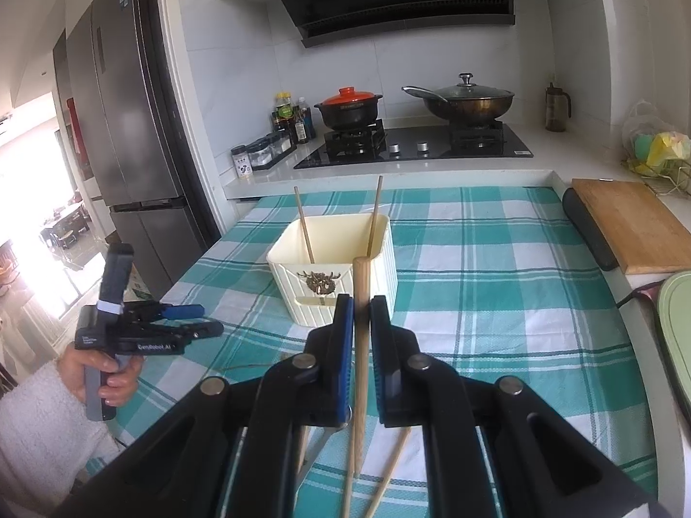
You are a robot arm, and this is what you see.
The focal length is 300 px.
Between the wok and the stove, the one that lies farther from the camera is the stove.
Width-wise, the red-lidded pot comes in at 22.3 cm.
Relative to the camera, the fridge sits at a depth of 87.7 cm.
Of the pair the red-lidded pot and the cream utensil box, the one farther out is the red-lidded pot.
